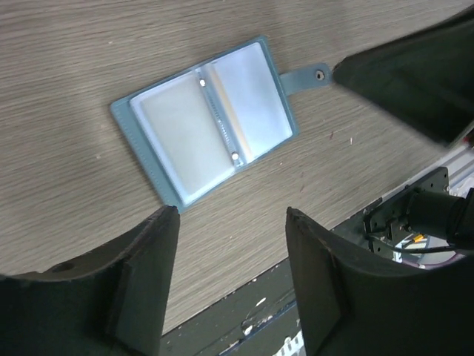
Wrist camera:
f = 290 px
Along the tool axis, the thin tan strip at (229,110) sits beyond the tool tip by 132 mm.
